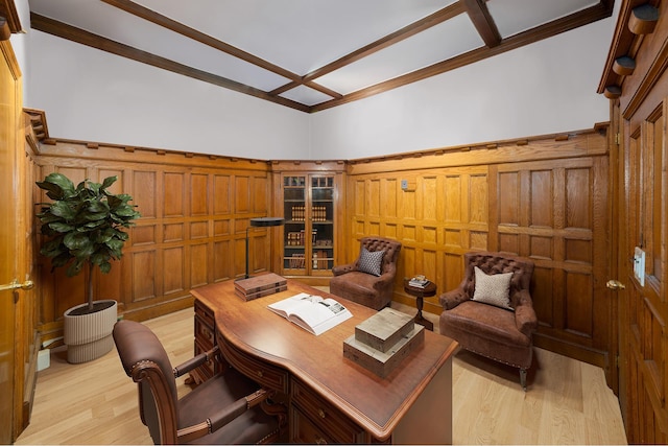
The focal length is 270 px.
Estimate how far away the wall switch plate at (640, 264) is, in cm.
132.1
